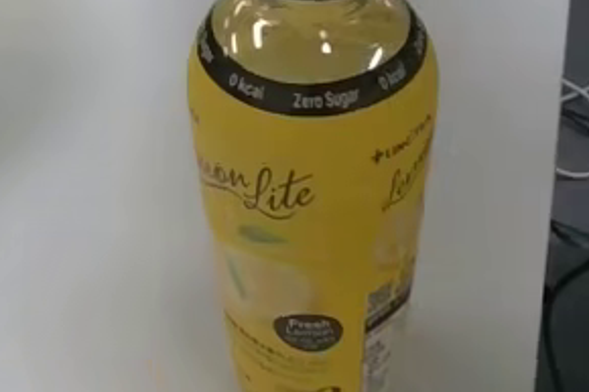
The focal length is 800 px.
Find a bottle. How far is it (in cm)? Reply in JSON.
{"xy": [313, 110], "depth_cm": 17.5}
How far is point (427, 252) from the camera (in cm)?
36.0
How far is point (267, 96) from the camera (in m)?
0.174
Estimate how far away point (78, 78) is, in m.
0.423
